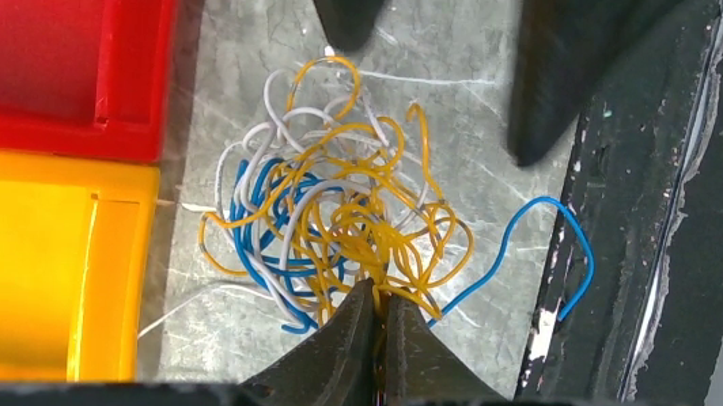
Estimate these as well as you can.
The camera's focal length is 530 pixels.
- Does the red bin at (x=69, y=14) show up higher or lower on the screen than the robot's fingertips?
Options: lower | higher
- higher
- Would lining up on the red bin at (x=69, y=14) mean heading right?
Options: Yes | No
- No
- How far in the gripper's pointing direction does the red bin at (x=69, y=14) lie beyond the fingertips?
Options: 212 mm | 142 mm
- 142 mm
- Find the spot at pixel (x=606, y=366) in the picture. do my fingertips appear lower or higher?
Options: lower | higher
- higher
